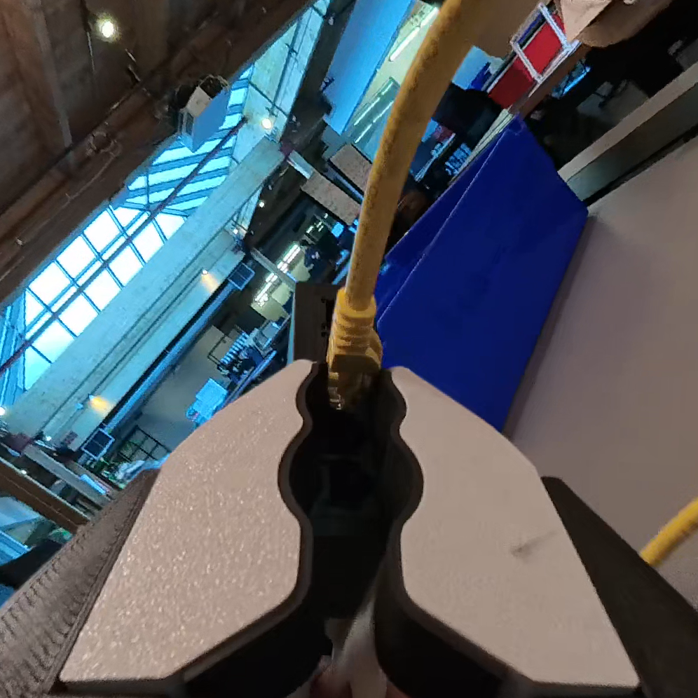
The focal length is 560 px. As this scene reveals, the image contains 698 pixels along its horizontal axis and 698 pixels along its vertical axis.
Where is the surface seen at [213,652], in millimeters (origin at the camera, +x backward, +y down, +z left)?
(-63, 36, 16)

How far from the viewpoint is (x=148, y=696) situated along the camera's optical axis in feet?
0.192

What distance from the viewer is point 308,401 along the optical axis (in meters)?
0.115

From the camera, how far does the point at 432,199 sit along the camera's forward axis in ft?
13.463

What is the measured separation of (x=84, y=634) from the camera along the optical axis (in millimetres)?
65

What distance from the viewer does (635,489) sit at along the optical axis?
0.212 meters

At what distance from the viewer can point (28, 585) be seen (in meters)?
0.071

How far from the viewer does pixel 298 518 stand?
3.33 inches

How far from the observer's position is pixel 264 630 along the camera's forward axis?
0.065 meters

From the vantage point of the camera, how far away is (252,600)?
69mm
